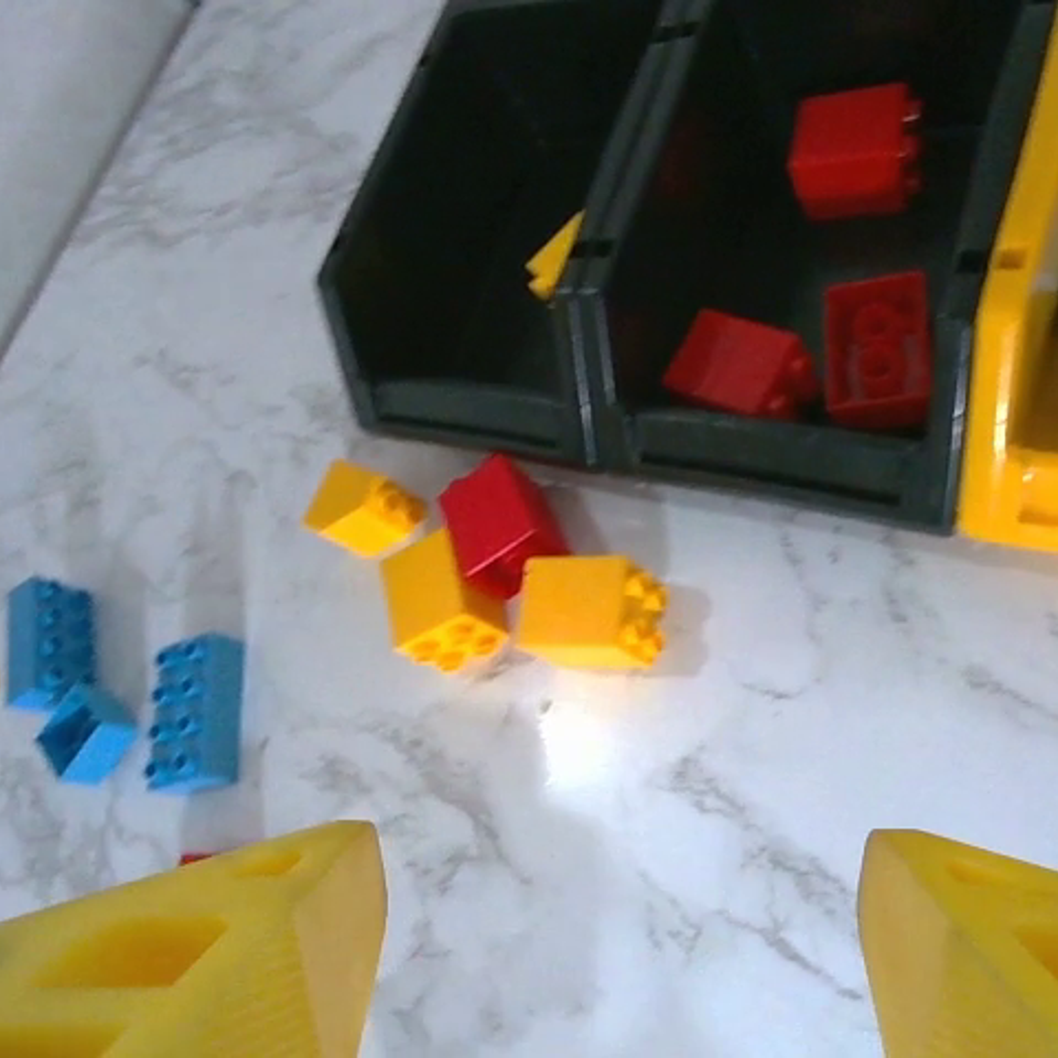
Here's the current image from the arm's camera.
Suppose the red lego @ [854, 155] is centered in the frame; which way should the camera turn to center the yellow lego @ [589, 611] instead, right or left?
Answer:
Left
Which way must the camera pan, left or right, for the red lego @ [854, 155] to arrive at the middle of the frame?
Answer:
Right
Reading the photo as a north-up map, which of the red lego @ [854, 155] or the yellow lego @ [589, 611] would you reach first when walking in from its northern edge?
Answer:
The red lego
